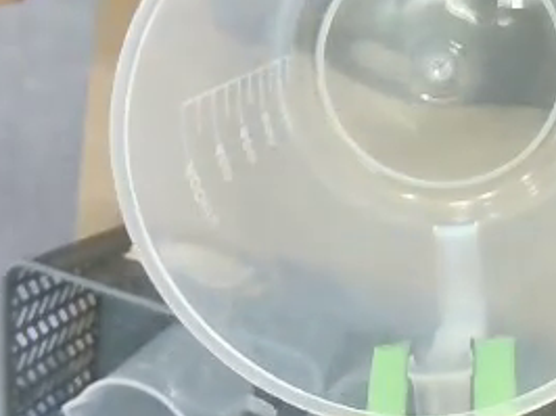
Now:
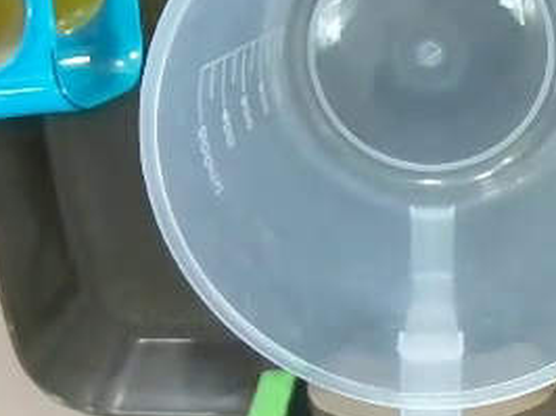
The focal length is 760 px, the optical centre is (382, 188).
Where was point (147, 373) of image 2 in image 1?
hidden
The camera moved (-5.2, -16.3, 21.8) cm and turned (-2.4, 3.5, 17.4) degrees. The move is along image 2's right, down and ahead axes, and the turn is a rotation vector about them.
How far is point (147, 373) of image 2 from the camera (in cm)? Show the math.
In image 1: hidden, so can't triangulate
Estimated depth ~ 25.8 cm
